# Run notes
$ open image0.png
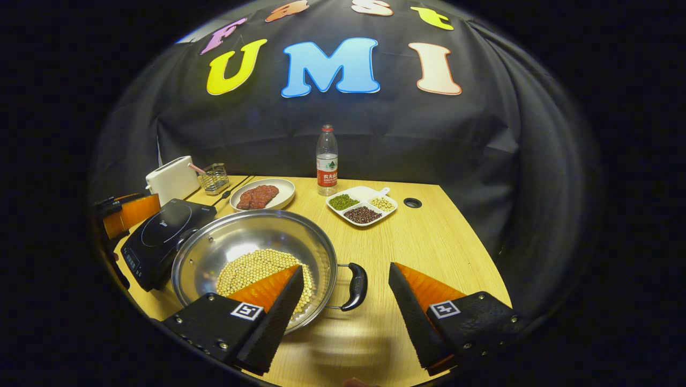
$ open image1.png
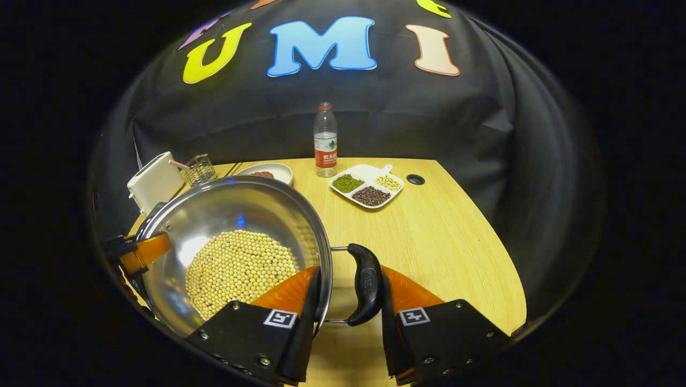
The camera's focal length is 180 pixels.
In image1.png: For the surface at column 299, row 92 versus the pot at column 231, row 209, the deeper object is the surface at column 299, row 92.
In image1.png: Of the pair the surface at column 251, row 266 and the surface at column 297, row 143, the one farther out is the surface at column 297, row 143.
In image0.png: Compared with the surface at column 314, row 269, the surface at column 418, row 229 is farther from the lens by one hundred twenty-four millimetres.
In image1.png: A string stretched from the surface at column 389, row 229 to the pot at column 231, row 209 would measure two hundred eighty-three millimetres.
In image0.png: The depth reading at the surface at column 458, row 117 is four hundred twenty-seven millimetres.
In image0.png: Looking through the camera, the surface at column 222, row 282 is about one hundred ninety-seven millimetres away.
